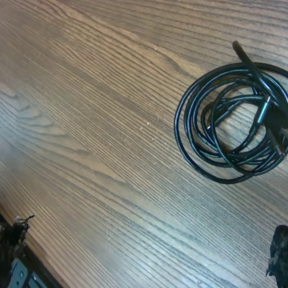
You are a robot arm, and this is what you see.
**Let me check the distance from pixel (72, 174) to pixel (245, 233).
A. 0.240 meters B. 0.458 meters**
A

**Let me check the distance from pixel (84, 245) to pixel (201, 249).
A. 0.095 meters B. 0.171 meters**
B

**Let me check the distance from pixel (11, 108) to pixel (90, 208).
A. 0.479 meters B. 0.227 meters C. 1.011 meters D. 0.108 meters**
B

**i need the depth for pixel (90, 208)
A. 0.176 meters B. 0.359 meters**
B

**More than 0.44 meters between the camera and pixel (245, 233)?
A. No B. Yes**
A

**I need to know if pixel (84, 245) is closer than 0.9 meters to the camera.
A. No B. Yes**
B

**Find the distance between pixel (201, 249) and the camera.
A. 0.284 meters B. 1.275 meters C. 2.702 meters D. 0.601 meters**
A

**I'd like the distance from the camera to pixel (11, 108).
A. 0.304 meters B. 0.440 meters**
B

